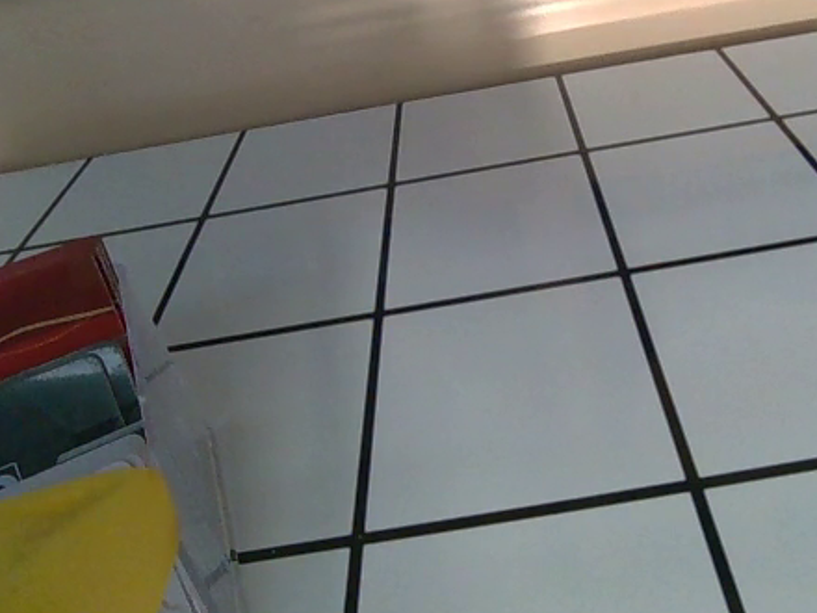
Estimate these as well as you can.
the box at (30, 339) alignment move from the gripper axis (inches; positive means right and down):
-6, 2
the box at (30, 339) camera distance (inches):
8
